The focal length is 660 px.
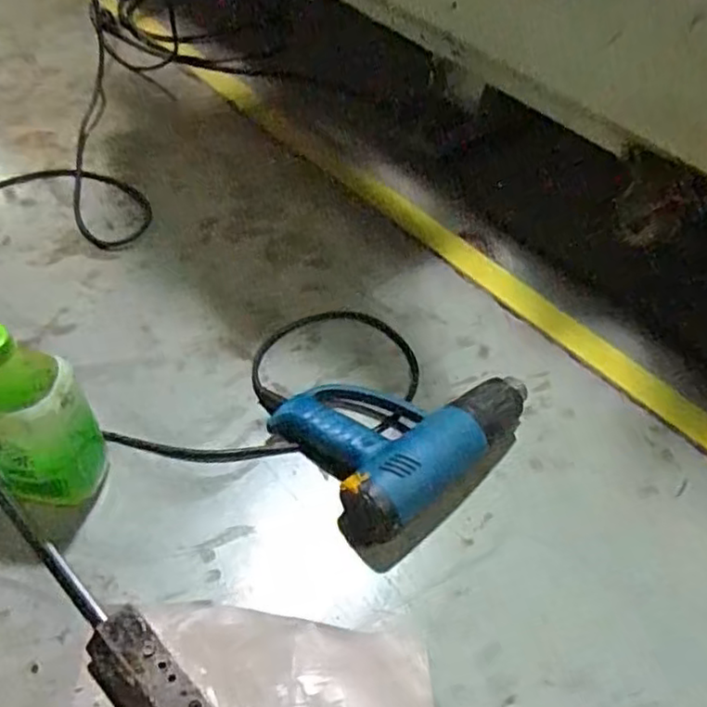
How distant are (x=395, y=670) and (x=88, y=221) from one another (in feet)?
2.196

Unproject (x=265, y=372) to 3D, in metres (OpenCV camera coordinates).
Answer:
(-0.101, 0.022, 0.758)

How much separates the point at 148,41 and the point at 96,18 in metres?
0.108

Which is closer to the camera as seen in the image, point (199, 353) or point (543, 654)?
point (543, 654)

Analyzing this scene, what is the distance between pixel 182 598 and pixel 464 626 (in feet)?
0.852

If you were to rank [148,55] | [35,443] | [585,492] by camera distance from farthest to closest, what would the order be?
[148,55] > [585,492] > [35,443]

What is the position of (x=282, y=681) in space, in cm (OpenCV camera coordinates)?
(-6.1, 28.3, 56.0)

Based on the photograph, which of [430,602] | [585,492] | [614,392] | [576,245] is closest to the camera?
[430,602]

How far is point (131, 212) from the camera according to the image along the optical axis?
35.00 inches

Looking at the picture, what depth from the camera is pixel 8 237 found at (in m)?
0.845

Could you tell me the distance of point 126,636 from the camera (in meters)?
0.532

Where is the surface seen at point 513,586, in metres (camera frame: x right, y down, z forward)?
(0.153, 0.223, 0.628)

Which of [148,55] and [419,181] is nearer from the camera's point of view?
[419,181]

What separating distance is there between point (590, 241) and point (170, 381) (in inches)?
22.73

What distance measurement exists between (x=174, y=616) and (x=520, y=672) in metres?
0.311

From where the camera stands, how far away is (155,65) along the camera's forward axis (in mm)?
1072

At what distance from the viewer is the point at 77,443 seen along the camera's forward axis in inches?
23.28

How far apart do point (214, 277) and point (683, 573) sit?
2.037 ft

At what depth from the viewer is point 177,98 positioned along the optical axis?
1043mm

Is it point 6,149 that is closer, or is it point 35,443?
point 35,443

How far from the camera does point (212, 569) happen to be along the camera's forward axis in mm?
616

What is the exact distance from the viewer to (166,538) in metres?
0.634

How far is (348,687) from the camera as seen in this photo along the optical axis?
1.843 ft
